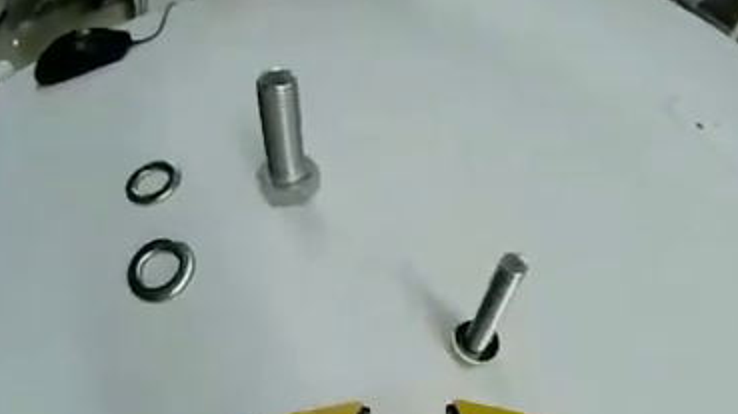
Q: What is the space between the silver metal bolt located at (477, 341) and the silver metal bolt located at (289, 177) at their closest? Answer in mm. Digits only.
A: 101
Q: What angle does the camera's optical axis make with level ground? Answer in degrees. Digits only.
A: 47
